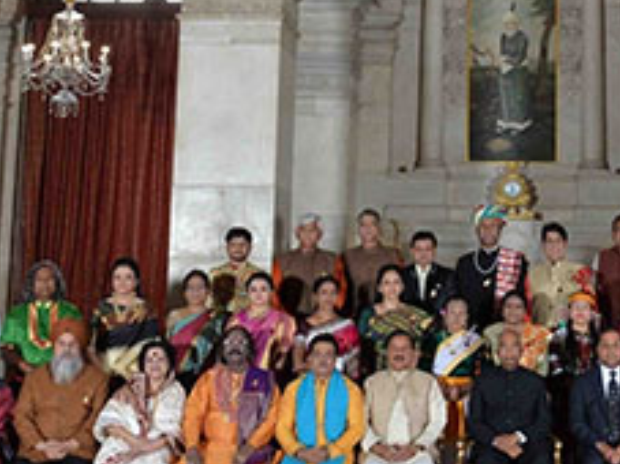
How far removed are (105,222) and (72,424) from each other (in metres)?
5.06

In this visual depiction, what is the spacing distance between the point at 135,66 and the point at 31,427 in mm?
5626

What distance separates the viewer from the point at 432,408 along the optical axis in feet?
17.9

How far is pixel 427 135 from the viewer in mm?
10663

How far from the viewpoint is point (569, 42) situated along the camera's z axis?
34.6 ft

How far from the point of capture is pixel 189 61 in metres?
6.62

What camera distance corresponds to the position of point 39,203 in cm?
1082

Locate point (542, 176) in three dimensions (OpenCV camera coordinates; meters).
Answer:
(2.37, -0.58, 10.31)

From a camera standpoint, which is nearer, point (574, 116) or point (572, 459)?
point (572, 459)

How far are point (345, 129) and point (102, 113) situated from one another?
238cm

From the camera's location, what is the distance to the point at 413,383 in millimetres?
5555

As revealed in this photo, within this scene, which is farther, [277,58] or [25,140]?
[25,140]

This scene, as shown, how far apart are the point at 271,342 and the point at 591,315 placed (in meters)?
1.83

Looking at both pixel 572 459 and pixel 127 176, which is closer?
pixel 572 459

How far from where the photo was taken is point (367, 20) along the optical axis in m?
10.9

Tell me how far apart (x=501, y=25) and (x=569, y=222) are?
225cm

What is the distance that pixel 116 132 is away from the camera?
10.8 meters

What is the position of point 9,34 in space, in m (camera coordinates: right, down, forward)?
(-2.87, -1.95, 10.96)

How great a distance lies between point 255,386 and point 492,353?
4.48 feet

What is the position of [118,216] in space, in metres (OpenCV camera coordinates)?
(-1.80, -0.14, 10.64)

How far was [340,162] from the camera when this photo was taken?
1050 cm
